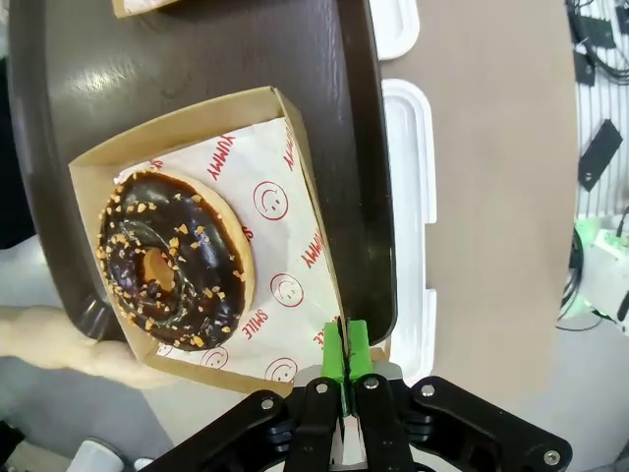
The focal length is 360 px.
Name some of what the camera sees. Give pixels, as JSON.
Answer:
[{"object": "cardboard boat", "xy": [295, 128]}, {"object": "chocolate donut", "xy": [172, 262]}]

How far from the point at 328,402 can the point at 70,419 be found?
3.082 m

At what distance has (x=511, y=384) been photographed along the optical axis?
1.874 feet

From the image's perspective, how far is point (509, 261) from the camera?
47.6cm

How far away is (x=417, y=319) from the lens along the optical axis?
50.6 cm

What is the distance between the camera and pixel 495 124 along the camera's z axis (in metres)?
0.406

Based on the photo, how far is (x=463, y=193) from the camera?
44.3 cm

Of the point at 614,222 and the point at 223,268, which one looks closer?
the point at 223,268

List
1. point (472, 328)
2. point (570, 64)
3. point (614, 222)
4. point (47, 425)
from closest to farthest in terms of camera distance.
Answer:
point (570, 64)
point (472, 328)
point (614, 222)
point (47, 425)

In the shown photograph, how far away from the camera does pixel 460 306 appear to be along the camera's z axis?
0.508 meters

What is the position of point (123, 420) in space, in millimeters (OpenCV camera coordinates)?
(-1309, 1233, 1992)

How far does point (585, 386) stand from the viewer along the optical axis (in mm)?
1021

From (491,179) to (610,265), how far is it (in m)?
0.375

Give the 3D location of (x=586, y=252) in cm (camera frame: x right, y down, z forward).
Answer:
(56.5, 2.3, 58.6)

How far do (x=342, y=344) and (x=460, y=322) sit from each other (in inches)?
17.54

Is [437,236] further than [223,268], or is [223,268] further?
[437,236]

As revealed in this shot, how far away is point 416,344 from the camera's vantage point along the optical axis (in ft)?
1.726

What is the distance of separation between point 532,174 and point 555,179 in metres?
0.045
